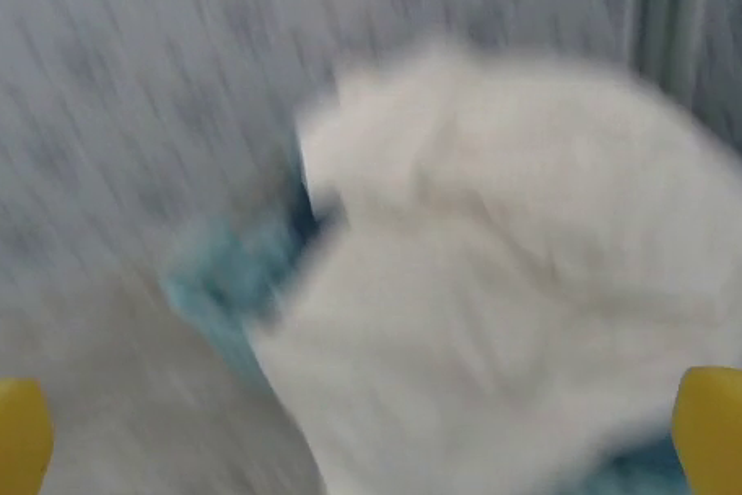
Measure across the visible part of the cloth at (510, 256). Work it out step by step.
Physical size ≈ 23.8 cm
Edges: (429, 48), (592, 467)
Size in pixels = √((592 − 429)² + (467 − 48)²) = 450 px
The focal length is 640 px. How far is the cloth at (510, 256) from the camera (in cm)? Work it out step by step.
Distance from the camera = focal length × physical size ÷ size in pixels = 640 × 23.8 ÷ 450 = 33.8 cm
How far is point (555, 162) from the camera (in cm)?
32.4
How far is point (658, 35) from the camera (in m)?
0.51
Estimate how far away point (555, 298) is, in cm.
31.2
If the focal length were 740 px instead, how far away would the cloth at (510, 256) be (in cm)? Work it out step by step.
Distance from the camera = focal length × physical size ÷ size in pixels = 740 × 23.8 ÷ 450 = 39.1 cm
